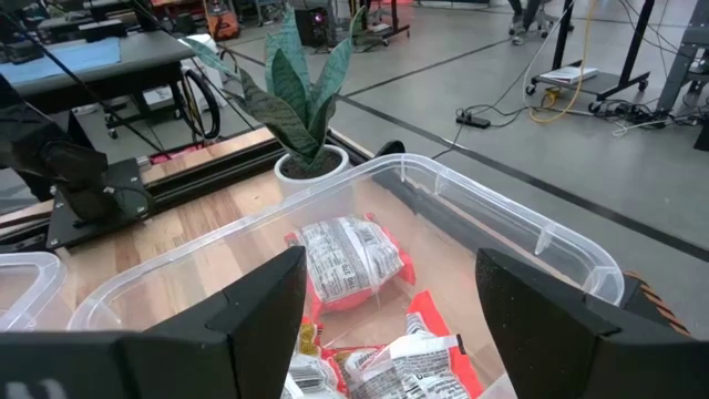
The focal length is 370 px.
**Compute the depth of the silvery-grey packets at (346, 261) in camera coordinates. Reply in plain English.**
From the lens, the silvery-grey packets at (346, 261) are about 0.366 metres away.

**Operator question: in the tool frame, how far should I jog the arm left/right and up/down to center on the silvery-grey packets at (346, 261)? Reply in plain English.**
In the tool frame, pointing the fingers straight at the silvery-grey packets at (346, 261) calls for a shift of 0.021 metres left and 0.128 metres down.

